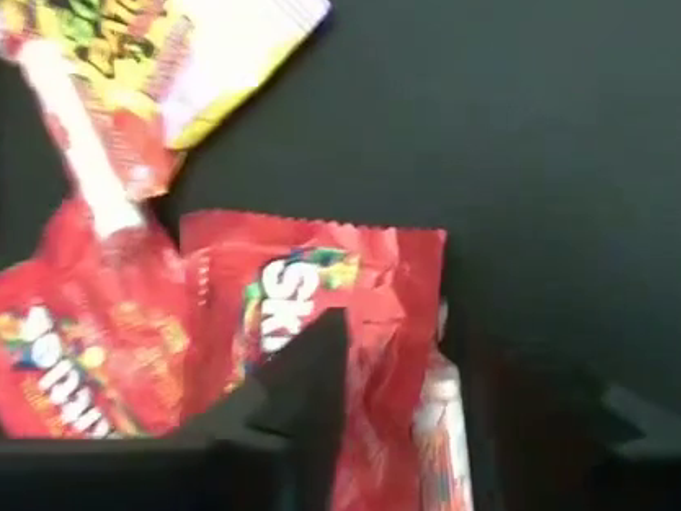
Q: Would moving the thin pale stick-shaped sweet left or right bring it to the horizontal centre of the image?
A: Left.
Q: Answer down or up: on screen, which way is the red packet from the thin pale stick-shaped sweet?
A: Up.
